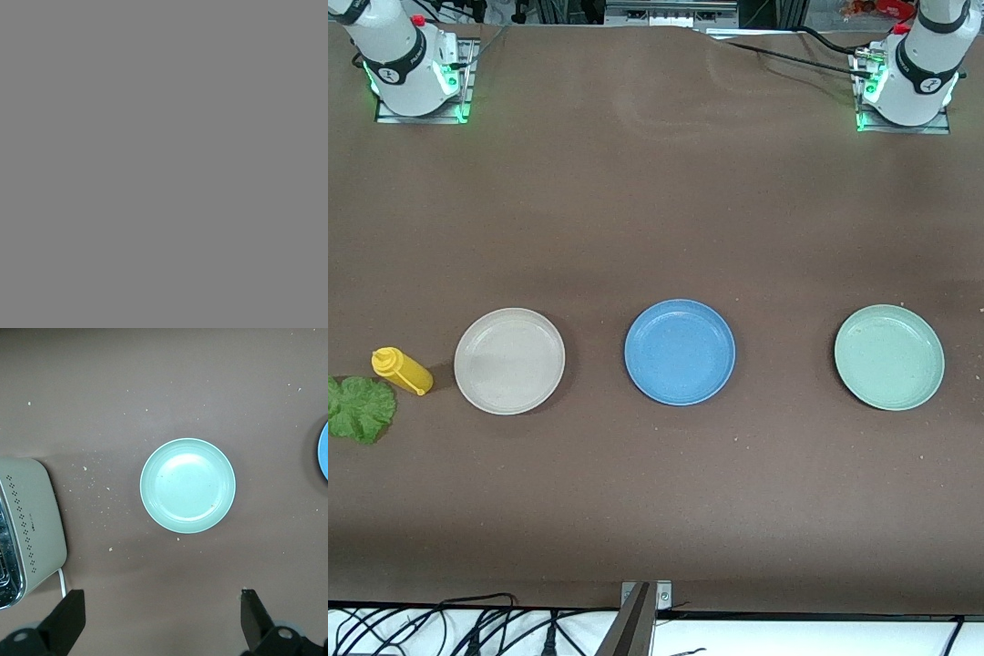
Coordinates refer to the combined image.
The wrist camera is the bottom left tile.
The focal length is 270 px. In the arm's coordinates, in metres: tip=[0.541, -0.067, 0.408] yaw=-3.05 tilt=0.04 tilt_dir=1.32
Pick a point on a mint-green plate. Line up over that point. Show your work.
Mint-green plate: at (187, 485)
Going straight down, the gripper lands at: (178, 500)
Gap right in the image ≈ 0.020 m
Gap up in the image ≈ 0.031 m
Image right, in the arm's axes = (cos(yaw), sin(yaw)) = (cos(-3.05), sin(-3.05)) = (-0.996, -0.091)
Image up, in the arm's axes = (-sin(yaw), cos(yaw)) = (0.091, -0.996)
Move = gap right * image right + gap up * image up = 0.020 * (-0.996, -0.091) + 0.031 * (0.091, -0.996) = (-0.017, -0.033) m
Goal = tip + move = (0.541, -0.067) + (-0.017, -0.033) = (0.524, -0.100) m
Length of the move = sqrt((-0.017)^2 + (-0.033)^2) = 0.037 m
Lined up before the move (within 0.02 m)? 0.037 >= 0.02, so no
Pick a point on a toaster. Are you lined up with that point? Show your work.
Toaster: at (31, 512)
Going straight down, the gripper lands at: (178, 500)
Gap right in the image ≈ -0.254 m
Gap up in the image ≈ -0.001 m
Image right, in the arm's axes = (cos(yaw), sin(yaw)) = (cos(-3.05), sin(-3.05)) = (-0.996, -0.091)
Image up, in the arm's axes = (-sin(yaw), cos(yaw)) = (0.091, -0.996)
Move = gap right * image right + gap up * image up = -0.254 * (-0.996, -0.091) + (-0.001) * (0.091, -0.996) = (0.253, 0.024) m
Goal = tip + move = (0.541, -0.067) + (0.253, 0.024) = (0.794, -0.043) m
Length of the move = sqrt(0.253^2 + 0.024^2) = 0.254 m
Lined up (within 0.02 m)? 0.254 >= 0.02, so no
